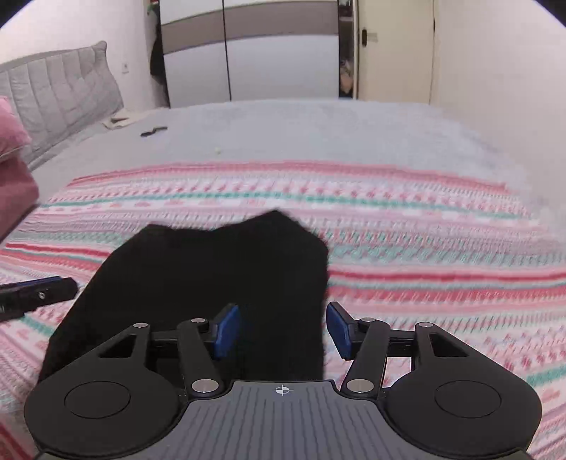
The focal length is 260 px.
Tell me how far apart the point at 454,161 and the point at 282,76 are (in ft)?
5.374

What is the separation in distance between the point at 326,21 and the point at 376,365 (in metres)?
2.110

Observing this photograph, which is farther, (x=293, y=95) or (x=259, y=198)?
(x=293, y=95)

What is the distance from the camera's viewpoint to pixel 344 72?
1640 millimetres

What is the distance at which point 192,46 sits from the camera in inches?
62.16

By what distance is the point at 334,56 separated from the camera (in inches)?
60.88

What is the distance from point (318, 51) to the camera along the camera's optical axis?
153.2 cm

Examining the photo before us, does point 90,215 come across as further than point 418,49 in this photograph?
No

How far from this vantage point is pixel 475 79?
1.232 m

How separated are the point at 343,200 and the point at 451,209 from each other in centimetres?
18.8

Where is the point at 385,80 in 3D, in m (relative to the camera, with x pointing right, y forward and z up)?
(0.898, 1.917, 1.488)

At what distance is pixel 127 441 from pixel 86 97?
1.759 m

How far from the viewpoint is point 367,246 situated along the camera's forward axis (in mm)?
310

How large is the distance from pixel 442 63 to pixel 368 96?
83.3cm

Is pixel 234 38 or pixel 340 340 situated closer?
pixel 340 340

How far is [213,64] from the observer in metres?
1.675

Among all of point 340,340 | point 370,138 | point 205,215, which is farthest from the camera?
point 370,138

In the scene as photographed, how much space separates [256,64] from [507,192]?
190.1cm

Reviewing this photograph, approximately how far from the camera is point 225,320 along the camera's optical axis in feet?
0.333

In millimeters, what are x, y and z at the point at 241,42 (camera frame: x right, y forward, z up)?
(-342, 1539, 1535)

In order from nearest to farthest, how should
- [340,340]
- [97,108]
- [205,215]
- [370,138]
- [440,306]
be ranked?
[340,340] < [440,306] < [205,215] < [370,138] < [97,108]

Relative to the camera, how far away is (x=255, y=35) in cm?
149.2

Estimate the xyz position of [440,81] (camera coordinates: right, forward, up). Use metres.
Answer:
(1.422, 1.761, 1.499)
